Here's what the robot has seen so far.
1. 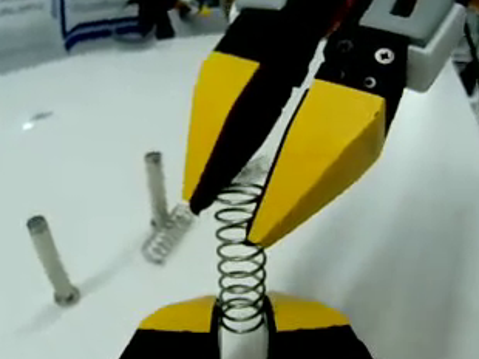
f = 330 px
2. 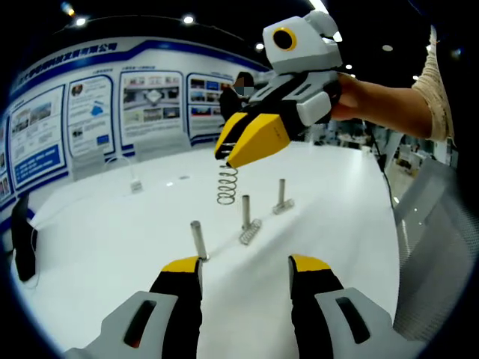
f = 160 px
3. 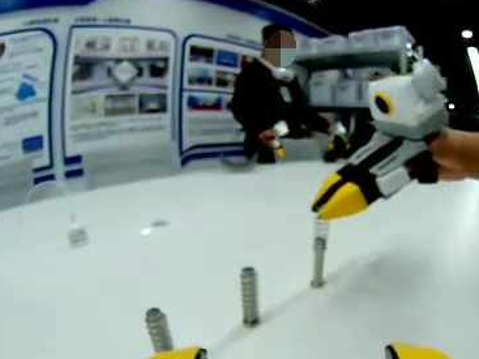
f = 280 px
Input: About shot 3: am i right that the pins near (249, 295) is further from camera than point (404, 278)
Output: Nope
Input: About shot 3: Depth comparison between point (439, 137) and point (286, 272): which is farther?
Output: Point (286, 272)
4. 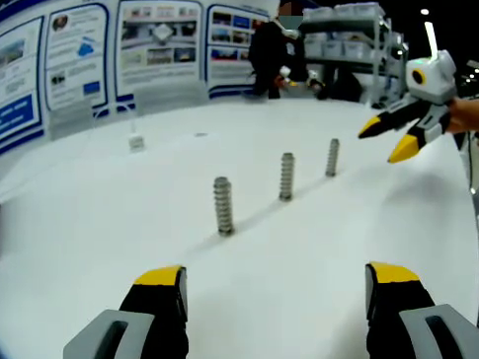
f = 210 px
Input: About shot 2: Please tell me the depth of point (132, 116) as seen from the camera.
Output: 153.2 centimeters
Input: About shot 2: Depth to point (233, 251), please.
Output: 20.1 centimeters
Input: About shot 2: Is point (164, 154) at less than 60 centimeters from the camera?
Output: Nope
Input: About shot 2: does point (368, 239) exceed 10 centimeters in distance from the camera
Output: Yep
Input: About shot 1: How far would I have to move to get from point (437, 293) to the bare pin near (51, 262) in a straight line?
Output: 22.9 centimeters
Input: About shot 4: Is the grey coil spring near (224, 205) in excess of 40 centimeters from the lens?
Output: Nope
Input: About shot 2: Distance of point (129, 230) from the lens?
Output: 23.2 centimeters
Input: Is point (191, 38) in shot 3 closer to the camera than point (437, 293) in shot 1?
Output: Nope
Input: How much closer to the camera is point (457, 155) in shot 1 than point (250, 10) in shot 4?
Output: 168.7 centimeters
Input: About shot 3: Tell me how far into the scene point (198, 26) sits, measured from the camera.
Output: 228.7 centimeters
